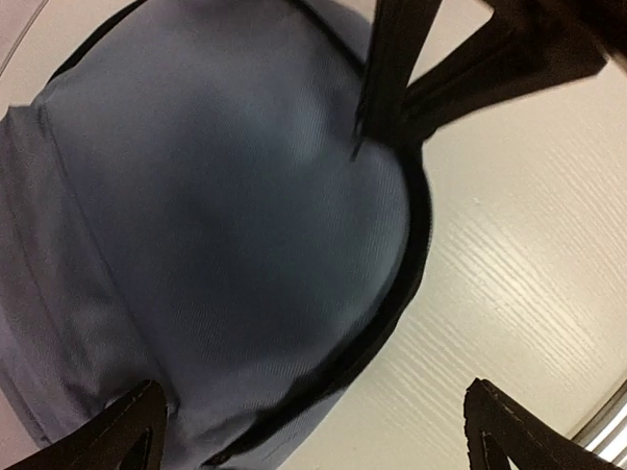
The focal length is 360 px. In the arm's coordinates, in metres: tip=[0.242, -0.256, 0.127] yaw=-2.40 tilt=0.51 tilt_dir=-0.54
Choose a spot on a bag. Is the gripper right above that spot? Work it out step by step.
Bag: pixel (214, 214)
Going straight down, the gripper lands at: (350, 316)
Error right in the picture ≈ -0.083 m
Error up in the picture ≈ 0.062 m
Picture right, in the arm's axes = (cos(yaw), sin(yaw)) = (cos(-2.40), sin(-2.40)) = (-0.737, -0.675)
Picture up, in the arm's axes = (-sin(yaw), cos(yaw)) = (0.675, -0.737)
Move = error right × picture right + error up × picture up = -0.083 × (-0.737, -0.675) + 0.062 × (0.675, -0.737) = (0.103, 0.010) m
Goal = tip + move = (0.242, -0.256) + (0.103, 0.010) = (0.345, -0.246) m
Distance to move = √(0.103² + 0.010²) = 0.103 m
Lined up (within 0.02 m)? 0.103 ≥ 0.02, so no
